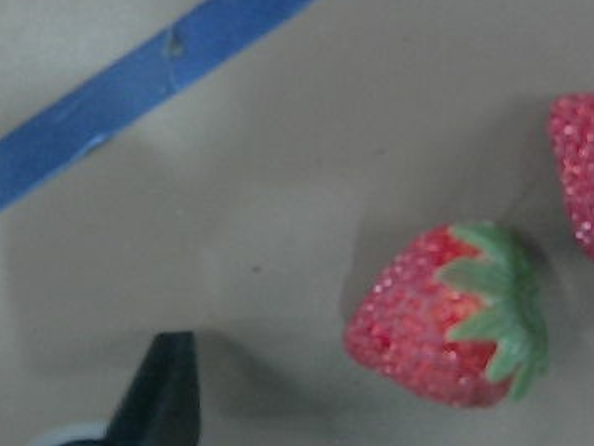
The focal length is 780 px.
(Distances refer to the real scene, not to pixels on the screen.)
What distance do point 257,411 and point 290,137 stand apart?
0.057 metres

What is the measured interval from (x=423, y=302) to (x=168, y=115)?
5.3 centimetres

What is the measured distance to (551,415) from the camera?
16.7 cm

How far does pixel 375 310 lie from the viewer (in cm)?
13.4

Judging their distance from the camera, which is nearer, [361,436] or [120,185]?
[120,185]

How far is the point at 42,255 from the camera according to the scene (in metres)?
0.139

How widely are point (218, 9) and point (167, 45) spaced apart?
0.034 feet

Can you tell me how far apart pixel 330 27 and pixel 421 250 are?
4.1cm

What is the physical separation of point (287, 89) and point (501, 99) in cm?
3.9

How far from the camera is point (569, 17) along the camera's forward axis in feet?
0.437

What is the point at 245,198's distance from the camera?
0.457ft

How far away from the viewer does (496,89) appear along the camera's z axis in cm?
13.7

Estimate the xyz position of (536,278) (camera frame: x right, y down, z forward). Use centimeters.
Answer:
(4.7, 1.1, 15.2)

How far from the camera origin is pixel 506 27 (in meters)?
0.133

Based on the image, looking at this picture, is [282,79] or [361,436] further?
[361,436]

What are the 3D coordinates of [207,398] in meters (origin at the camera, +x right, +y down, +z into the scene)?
(-0.017, 0.034, 0.155)

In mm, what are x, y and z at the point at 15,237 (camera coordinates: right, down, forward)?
(-48, 2, 137)

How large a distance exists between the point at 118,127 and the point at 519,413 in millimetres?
101

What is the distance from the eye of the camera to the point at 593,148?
127 mm

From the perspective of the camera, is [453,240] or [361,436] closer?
[453,240]

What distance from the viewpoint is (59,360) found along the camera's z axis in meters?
0.147
